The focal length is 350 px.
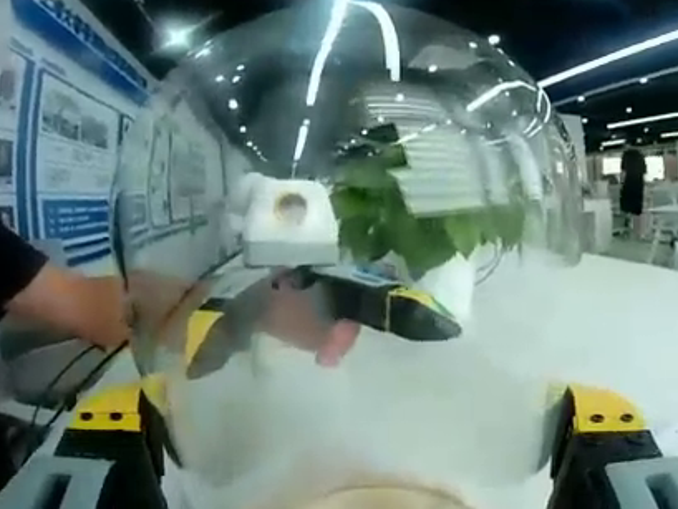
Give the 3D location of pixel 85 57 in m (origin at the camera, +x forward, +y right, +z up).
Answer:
(1.732, -1.882, 1.356)

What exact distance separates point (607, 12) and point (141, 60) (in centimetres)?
465.6

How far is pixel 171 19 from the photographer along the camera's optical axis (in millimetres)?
2460

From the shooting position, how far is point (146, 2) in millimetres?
2121

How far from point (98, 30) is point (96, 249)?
170.7 cm

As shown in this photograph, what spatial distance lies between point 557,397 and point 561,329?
487 millimetres

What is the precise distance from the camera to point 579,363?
0.354 metres

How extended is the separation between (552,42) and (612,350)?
392.6 centimetres

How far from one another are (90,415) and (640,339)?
587mm

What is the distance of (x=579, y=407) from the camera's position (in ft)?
0.236

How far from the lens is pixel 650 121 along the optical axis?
3567 millimetres

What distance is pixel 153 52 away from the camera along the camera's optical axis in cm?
281.0

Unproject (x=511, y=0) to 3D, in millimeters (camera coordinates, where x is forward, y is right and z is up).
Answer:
(2261, 1553, 2272)

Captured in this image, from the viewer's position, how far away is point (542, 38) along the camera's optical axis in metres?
2.750

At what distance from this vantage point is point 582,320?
478 millimetres

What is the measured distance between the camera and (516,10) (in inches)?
93.81

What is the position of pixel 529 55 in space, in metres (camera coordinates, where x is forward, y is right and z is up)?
(3.128, 2.207, 2.270)

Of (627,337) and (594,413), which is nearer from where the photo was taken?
(594,413)

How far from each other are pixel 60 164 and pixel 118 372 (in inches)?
79.32
